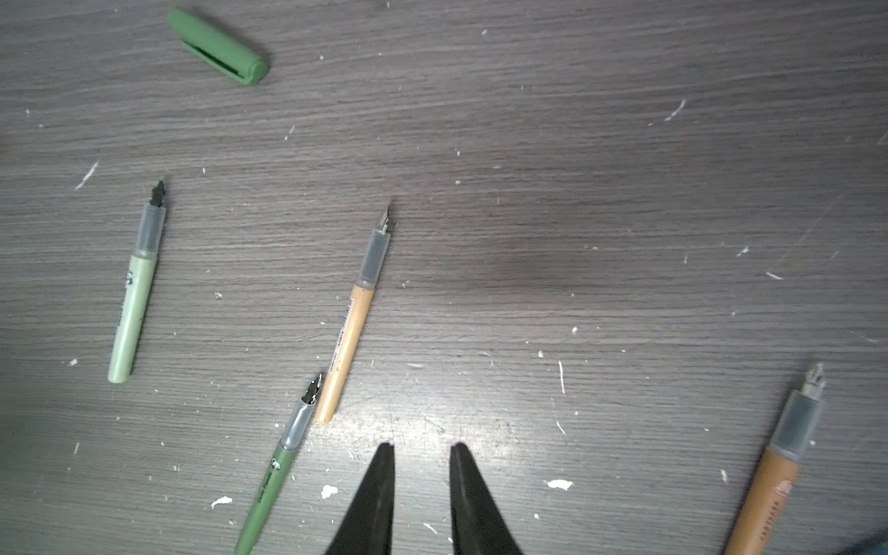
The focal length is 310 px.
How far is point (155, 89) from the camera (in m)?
0.188
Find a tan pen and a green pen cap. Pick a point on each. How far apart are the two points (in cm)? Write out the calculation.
Tan pen: pixel (362, 292), depth ≈ 16.8 cm
Green pen cap: pixel (223, 52), depth ≈ 17.1 cm
Offset in the image plane ≈ 14.5 cm
Depth offset = 17.1 - 16.8 = 0.3 cm
Straight-line distance = sqrt(offset in the image plane^2 + depth offset^2) = sqrt(14.5^2 + 0.3^2) = 14.5 cm
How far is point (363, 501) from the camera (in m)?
0.070
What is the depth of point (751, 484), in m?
0.159
